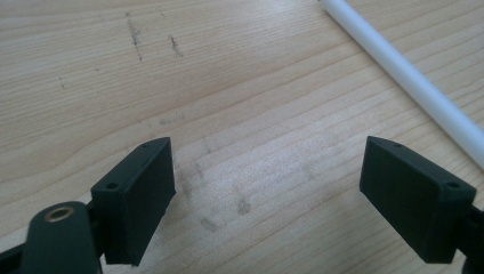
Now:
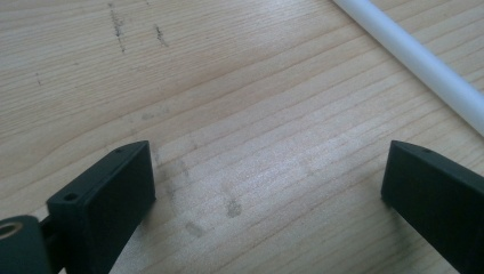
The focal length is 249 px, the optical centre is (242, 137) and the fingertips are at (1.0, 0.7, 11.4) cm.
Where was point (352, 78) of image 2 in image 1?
[349, 92]
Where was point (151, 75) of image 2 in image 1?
[167, 83]
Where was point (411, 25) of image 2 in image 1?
[403, 46]
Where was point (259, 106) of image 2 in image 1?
[266, 116]
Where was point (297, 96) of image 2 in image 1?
[300, 107]
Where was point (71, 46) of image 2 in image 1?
[91, 52]
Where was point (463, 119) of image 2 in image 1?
[445, 132]
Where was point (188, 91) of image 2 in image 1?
[202, 100]
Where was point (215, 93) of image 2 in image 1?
[226, 102]
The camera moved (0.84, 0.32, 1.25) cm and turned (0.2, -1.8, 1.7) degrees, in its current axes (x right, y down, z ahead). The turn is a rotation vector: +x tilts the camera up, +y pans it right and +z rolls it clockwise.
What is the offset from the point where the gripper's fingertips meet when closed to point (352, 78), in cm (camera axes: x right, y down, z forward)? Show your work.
In image 1: (349, 92)
Lens distortion: small
With the camera's turn undone = (349, 92) rotated by (-0.2, 1.8, -1.7) degrees = (357, 89)
Parallax in y = 89 - 78 = 11 px
Pixels from centre = 89 - 137 = -48 px
Depth = (focal length × move down - pixels from centre × move ahead) / parallax = (249 × 0.32 - (-48) × 1.25) / 11 = (79.68 - (-60)) / 11 = 139.68 / 11 = 12.7 cm
Right of the camera = (x - centre x) × depth / focal length = (352 - 242) × 12.7 / 249 = 5.6 cm
Down from the camera = (y - centre y) × depth / focal length = (78 - 137) × 12.7 / 249 = -3.0 cm
Offset = (right, down, depth) - fingertips = (5.6, -3.0, 12.7) - (1.0, 0.7, 11.4) = (4.6, -3.7, 1.3) cm
Is that point where the fingertips would close? no
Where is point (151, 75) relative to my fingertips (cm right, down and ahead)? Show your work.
In image 1: (167, 83)
Lens distortion: small
With the camera's turn undone = (167, 83) rotated by (-0.2, 1.8, -1.7) degrees = (174, 87)
Parallax in x = 174 - 151 = 23 px
Pixels from centre = 174 - 242 = -68 px
Depth = (focal length × move right - pixels from centre × move ahead) / parallax = (249 × 0.84 - (-68) × 1.25) / 23 = (209.16 - (-85)) / 23 = 294.16 / 23 = 12.8 cm
Right of the camera = (x - centre x) × depth / focal length = (151 - 242) × 12.8 / 249 = -4.7 cm
Down from the camera = (y - centre y) × depth / focal length = (75 - 137) × 12.8 / 249 = -3.2 cm
Offset = (right, down, depth) - fingertips = (-4.7, -3.2, 12.8) - (1.0, 0.7, 11.4) = (-5.7, -3.9, 1.4) cm
Is that point where the fingertips would close? no
